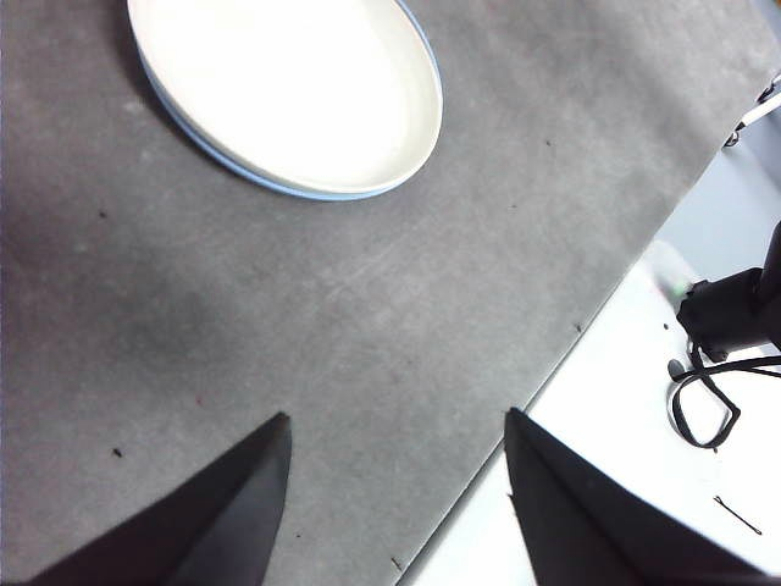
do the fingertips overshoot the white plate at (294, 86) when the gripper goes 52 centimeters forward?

Yep

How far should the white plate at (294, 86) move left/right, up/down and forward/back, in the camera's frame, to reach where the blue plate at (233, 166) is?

2.7 centimeters to the left, 6.4 centimeters down, 4.7 centimeters back

